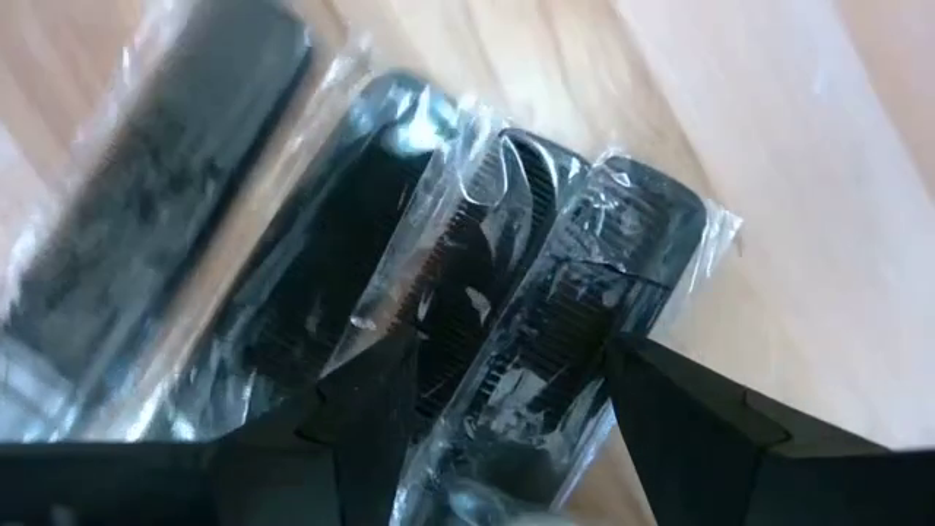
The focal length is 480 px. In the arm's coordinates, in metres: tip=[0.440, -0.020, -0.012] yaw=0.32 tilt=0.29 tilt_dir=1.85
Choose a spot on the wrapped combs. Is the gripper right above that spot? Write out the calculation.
Wrapped combs: at (586, 316)
Going straight down, the gripper lands at: (515, 345)
Error right in the image ≈ 0.015 m
Error up in the image ≈ 0.008 m
Image right, in the arm's axes = (cos(yaw), sin(yaw)) = (cos(0.32), sin(0.32)) = (0.949, 0.315)
Image up, in the arm's axes = (-sin(yaw), cos(yaw)) = (-0.315, 0.949)
Move = error right * image right + error up * image up = 0.015 * (0.949, 0.315) + 0.008 * (-0.315, 0.949) = (0.012, 0.012) m
Goal = tip + move = (0.440, -0.020) + (0.012, 0.012) = (0.452, -0.008) m
Distance to move = sqrt(0.012^2 + 0.012^2) = 0.017 m
Lined up (within 0.02 m)? 0.017 < 0.02, so yes
